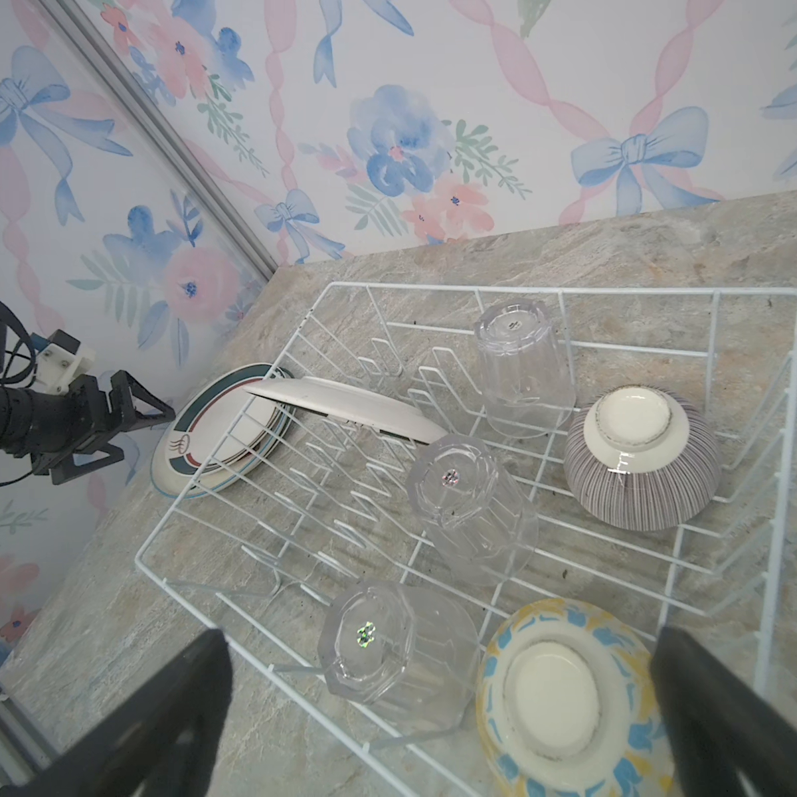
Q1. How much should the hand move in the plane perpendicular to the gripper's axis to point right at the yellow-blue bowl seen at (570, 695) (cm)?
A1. Right: 7.2 cm, down: 15.5 cm.

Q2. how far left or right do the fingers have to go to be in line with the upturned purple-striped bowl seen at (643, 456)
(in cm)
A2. Right: 14.1 cm.

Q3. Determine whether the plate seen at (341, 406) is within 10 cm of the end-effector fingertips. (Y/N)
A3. N.

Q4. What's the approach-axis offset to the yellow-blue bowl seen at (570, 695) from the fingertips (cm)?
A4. Roughly 8.6 cm.

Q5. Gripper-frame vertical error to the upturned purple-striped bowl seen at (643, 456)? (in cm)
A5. Down: 8.3 cm.

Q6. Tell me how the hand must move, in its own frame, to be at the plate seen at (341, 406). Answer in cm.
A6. Left: 6.7 cm, down: 6.0 cm, forward: 22.1 cm.

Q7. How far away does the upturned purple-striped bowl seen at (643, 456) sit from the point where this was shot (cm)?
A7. Roughly 30.5 cm.

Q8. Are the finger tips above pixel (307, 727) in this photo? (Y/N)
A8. Y.

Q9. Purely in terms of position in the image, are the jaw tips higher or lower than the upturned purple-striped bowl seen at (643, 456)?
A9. Lower.

